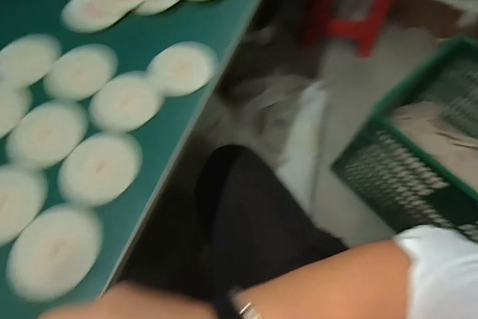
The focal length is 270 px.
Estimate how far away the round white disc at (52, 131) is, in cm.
34.7
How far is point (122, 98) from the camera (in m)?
0.360
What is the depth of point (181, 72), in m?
0.386
